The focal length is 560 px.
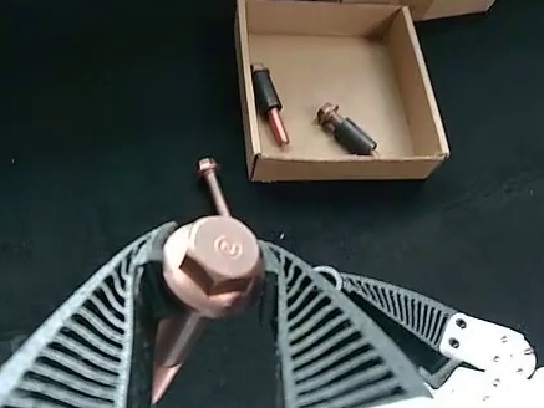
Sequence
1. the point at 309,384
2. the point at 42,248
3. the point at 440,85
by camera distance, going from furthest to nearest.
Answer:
1. the point at 440,85
2. the point at 42,248
3. the point at 309,384

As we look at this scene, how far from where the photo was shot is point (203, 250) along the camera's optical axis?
4.77 inches

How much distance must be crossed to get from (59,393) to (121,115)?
45.4 cm

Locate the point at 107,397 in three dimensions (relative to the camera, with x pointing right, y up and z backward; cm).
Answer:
(-2.5, -2.9, -8.6)

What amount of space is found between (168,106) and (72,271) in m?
0.180

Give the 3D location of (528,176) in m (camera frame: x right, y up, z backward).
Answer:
(0.249, 0.027, -0.546)

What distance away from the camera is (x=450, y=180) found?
536mm

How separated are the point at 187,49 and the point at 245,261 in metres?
0.482

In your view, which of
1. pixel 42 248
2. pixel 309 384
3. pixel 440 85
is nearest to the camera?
pixel 309 384

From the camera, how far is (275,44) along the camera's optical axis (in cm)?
57.9

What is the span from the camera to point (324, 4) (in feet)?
1.849

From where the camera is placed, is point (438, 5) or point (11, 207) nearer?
point (11, 207)

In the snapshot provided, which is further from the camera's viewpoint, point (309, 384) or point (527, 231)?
point (527, 231)

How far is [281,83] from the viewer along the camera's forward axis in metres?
0.556

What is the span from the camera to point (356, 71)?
0.581 m

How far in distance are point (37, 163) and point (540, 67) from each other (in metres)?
0.528

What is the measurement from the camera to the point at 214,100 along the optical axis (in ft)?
1.757

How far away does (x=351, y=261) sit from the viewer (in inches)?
18.72

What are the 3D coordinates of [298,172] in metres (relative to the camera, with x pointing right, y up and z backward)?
(0.023, 0.028, -0.498)

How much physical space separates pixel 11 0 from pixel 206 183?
28.8 cm

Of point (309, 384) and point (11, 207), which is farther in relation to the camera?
point (11, 207)

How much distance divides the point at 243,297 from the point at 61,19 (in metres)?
0.527

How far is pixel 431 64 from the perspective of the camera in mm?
601
